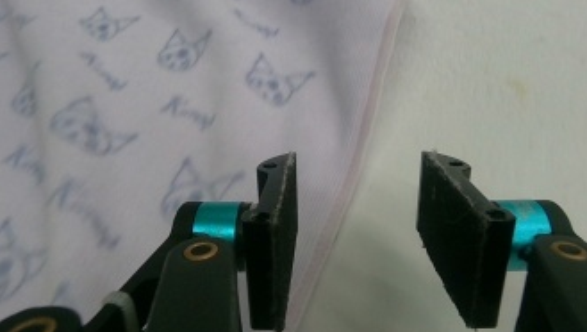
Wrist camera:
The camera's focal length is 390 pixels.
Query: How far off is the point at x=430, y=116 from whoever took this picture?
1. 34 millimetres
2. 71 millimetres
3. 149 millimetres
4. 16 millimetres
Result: 3.
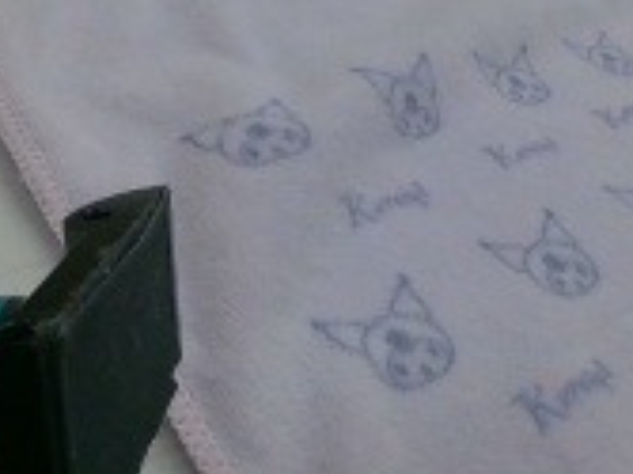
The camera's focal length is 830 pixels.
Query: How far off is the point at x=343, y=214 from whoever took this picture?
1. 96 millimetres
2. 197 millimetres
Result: 2.
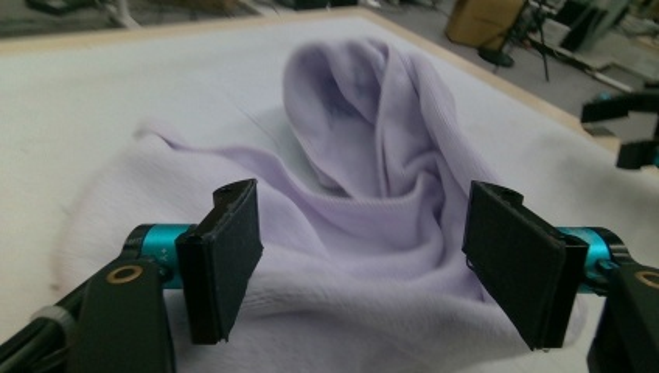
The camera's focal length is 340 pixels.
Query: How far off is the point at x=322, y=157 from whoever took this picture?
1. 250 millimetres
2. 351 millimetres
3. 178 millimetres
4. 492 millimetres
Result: 1.
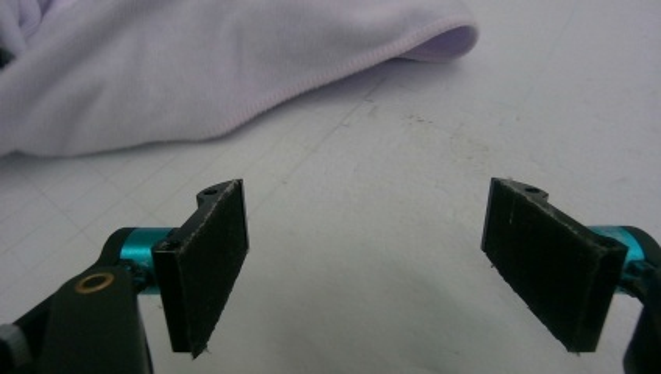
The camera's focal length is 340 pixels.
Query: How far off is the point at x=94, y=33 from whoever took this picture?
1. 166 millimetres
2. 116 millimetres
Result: 1.
